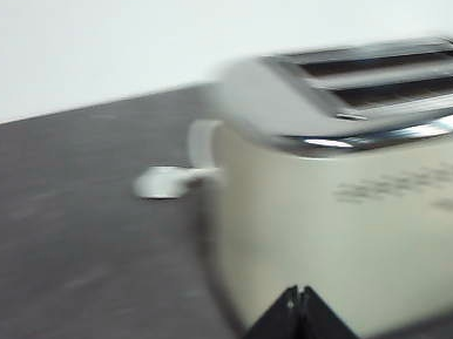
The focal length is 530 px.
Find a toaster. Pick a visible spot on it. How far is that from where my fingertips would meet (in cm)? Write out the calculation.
Where the fingertips would meet: at (298, 304), depth ≈ 13.3 cm
Toaster: at (392, 173), depth ≈ 28.9 cm
Forward = object depth − fingertip depth = 28.9 − 13.3 = 15.6 cm
Right of the fingertips ≈ 5.1 cm
Down from the fingertips ≈ -4.0 cm
Straight-line distance = √(forward² + right² + down²) = √(15.6² + 5.1² + (-4.0)²) = 16.9 cm
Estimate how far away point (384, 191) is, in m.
0.295
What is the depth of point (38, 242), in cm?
48.3
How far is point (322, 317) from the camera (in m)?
0.112
